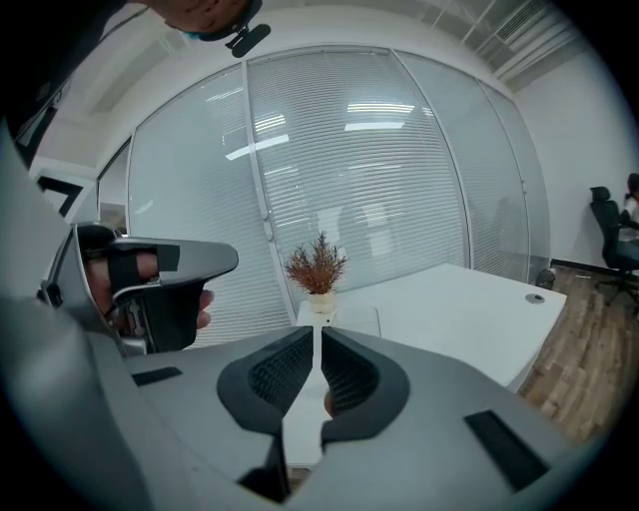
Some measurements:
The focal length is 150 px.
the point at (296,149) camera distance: 63.1 centimetres
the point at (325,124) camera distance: 61.4 centimetres
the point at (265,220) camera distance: 64.0 centimetres
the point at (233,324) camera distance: 71.4 centimetres
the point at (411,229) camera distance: 66.9 centimetres
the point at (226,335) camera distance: 72.1 centimetres
